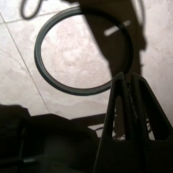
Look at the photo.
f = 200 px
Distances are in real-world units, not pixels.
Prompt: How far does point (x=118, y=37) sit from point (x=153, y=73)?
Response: 172 millimeters

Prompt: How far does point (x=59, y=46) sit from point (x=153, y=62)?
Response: 276 millimeters

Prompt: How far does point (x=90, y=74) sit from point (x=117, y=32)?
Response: 148 millimeters

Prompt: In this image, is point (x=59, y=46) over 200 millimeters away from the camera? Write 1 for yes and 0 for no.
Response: 1

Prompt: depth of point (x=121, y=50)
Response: 538 millimeters

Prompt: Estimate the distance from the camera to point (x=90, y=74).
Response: 580 millimeters

